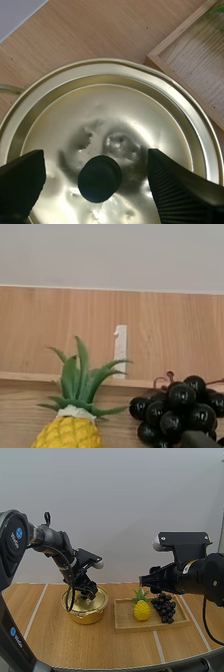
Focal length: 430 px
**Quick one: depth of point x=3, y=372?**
40.3 centimeters.

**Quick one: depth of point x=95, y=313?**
49.0 centimeters.

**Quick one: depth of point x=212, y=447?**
10.3 centimeters.

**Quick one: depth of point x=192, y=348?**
45.4 centimeters.

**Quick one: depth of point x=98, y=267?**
49.5 centimeters.

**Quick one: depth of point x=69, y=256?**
48.5 centimeters.

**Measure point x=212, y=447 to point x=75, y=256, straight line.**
40.3 centimeters.

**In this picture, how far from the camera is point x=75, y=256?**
48.4 centimeters.

